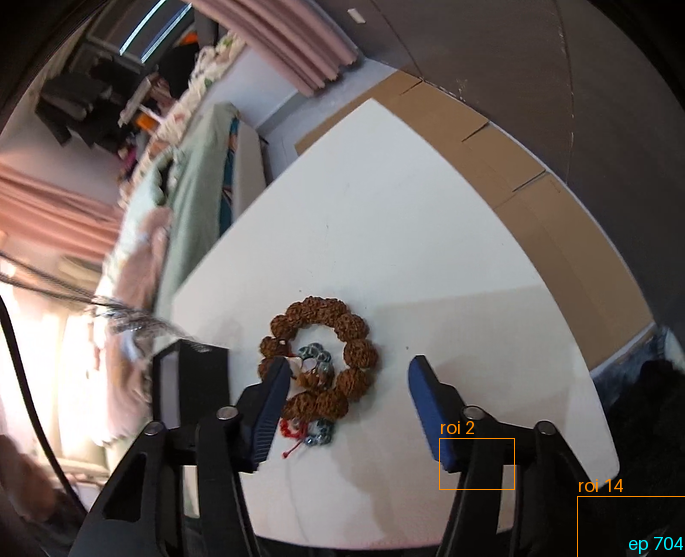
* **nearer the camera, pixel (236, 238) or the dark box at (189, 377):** The dark box at (189, 377).
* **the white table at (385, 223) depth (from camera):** 17 cm.
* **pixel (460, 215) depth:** 14 cm.
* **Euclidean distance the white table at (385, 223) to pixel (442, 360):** 10 cm.
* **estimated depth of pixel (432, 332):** 13 cm.
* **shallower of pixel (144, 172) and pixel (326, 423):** Pixel (326, 423).
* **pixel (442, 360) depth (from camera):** 13 cm.
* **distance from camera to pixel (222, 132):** 92 cm.
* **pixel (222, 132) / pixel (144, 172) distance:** 92 cm.
